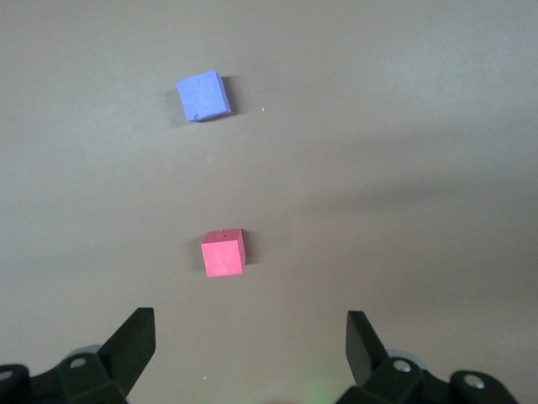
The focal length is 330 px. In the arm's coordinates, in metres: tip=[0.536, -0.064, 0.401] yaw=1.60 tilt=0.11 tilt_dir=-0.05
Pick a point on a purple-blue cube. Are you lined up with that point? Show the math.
Purple-blue cube: at (203, 96)
Going straight down, the gripper lands at: (267, 195)
Offset right in the picture ≈ -0.089 m
Offset up in the picture ≈ 0.158 m
Picture right, in the arm's axes = (cos(yaw), sin(yaw)) = (cos(1.60), sin(1.60)) = (-0.029, 1.000)
Picture up, in the arm's axes = (-sin(yaw), cos(yaw)) = (-1.000, -0.029)
Move = offset right · picture right + offset up · picture up = -0.089 · (-0.029, 1.000) + 0.158 · (-1.000, -0.029) = (-0.155, -0.094) m
Target = tip + move = (0.536, -0.064) + (-0.155, -0.094) = (0.381, -0.158) m
Distance to move = √((-0.155)² + (-0.094)²) = 0.181 m
Lined up (within 0.02 m)? 0.181 ≥ 0.02, so no
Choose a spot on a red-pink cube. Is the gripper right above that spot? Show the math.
Red-pink cube: at (223, 253)
Going straight down, the gripper lands at: (267, 195)
Offset right in the picture ≈ -0.074 m
Offset up in the picture ≈ -0.086 m
Picture right, in the arm's axes = (cos(yaw), sin(yaw)) = (cos(1.60), sin(1.60)) = (-0.029, 1.000)
Picture up, in the arm's axes = (-sin(yaw), cos(yaw)) = (-1.000, -0.029)
Move = offset right · picture right + offset up · picture up = -0.074 · (-0.029, 1.000) + (-0.086) · (-1.000, -0.029) = (0.088, -0.072) m
Target = tip + move = (0.536, -0.064) + (0.088, -0.072) = (0.624, -0.136) m
Distance to move = √(0.088² + (-0.072)²) = 0.114 m
Lined up (within 0.02 m)? 0.114 ≥ 0.02, so no
